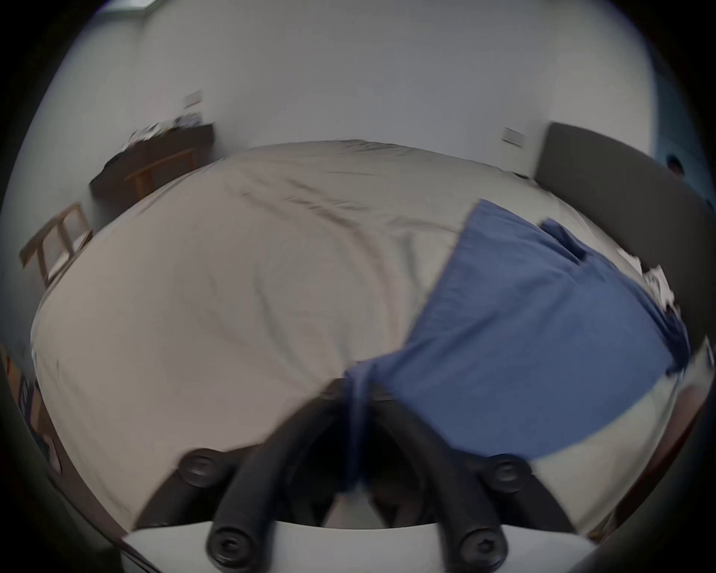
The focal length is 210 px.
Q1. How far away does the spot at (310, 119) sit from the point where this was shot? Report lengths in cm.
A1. 96.1

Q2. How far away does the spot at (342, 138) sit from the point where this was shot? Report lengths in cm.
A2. 105.7

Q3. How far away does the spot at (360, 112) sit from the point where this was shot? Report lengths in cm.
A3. 95.0

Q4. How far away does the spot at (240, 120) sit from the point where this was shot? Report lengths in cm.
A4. 88.7

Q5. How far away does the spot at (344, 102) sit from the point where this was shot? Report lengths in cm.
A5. 89.9

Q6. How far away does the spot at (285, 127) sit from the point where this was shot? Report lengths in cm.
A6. 97.5

